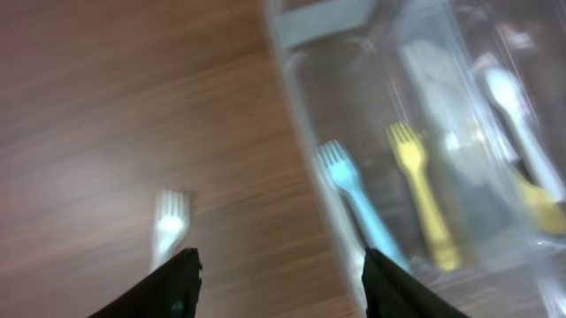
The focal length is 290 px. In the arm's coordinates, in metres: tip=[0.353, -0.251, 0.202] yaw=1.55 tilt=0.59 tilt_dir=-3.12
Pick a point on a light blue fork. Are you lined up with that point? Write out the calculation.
Light blue fork: at (337, 162)
Spot straight below the gripper: (287, 218)
Gap right in the image ≈ 0.053 m
Gap up in the image ≈ 0.059 m
Image right, in the arm's axes = (cos(yaw), sin(yaw)) = (cos(1.55), sin(1.55)) = (0.021, 1.000)
Image up, in the arm's axes = (-sin(yaw), cos(yaw)) = (-1.000, 0.021)
Move = gap right · image right + gap up · image up = 0.053 · (0.021, 1.000) + 0.059 · (-1.000, 0.021) = (-0.058, 0.054) m
New position = tip + move = (0.353, -0.251) + (-0.058, 0.054) = (0.295, -0.197) m
Distance to move = √((-0.058)² + 0.054²) = 0.079 m
Lined up (within 0.02 m)? 0.079 ≥ 0.02, so no
